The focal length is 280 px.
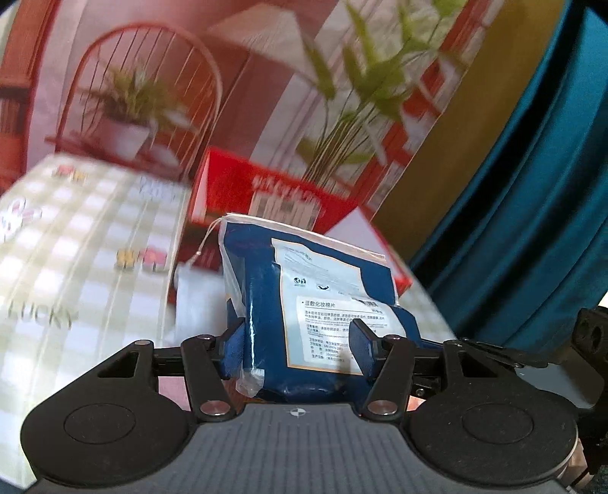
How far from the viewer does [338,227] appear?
21.05 inches

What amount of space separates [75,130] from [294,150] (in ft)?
1.843

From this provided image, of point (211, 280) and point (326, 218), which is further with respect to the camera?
point (326, 218)

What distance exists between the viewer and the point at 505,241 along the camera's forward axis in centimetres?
57.9

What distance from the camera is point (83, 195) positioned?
1.161 ft

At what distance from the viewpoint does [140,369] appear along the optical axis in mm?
72

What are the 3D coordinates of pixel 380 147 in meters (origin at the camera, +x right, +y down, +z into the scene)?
(0.207, -0.271, 0.659)

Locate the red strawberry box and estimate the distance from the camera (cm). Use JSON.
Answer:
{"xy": [273, 197], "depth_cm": 47.8}

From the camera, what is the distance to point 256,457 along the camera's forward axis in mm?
44

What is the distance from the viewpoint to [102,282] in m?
0.270

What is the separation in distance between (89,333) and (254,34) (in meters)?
0.598

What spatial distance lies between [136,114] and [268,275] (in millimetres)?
595

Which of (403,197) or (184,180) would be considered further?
(403,197)

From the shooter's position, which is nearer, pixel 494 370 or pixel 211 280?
pixel 494 370

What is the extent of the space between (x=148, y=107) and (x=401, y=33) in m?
0.604

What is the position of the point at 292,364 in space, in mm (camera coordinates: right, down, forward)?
(-3, 52, 128)

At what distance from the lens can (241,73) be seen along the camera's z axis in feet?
1.660

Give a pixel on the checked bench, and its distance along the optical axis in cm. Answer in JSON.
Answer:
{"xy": [76, 266], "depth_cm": 26.3}

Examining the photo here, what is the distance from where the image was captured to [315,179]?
69.1 centimetres
